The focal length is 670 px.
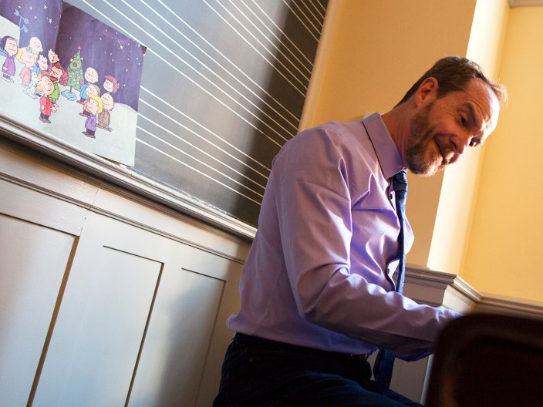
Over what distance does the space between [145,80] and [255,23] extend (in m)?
0.58

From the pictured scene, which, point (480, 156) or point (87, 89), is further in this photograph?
point (480, 156)

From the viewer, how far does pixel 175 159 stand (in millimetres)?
1776

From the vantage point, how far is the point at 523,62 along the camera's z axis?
2.76 m

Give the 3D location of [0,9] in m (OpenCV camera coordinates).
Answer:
(-0.50, -0.36, 1.27)

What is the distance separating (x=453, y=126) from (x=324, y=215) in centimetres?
54

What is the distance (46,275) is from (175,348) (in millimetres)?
505

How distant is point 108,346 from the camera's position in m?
1.59

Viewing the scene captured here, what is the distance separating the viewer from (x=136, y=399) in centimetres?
170

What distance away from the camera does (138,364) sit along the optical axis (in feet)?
5.56

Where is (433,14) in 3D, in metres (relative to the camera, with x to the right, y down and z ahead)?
(0.60, -0.70, 2.45)

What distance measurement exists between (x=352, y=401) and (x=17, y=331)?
0.71 m

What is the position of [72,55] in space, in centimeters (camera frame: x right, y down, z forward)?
(-42, -31, 144)

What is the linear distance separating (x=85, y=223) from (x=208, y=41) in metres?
0.68

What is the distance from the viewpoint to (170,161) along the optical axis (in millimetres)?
1755

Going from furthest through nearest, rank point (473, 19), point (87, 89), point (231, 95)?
point (473, 19) → point (231, 95) → point (87, 89)

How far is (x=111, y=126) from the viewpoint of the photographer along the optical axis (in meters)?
1.53

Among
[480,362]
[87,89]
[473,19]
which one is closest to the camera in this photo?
[480,362]

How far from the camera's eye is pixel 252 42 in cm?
209

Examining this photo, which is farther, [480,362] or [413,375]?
[413,375]

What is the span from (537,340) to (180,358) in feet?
4.63

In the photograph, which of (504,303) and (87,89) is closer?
(87,89)

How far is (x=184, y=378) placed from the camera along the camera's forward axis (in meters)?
1.87
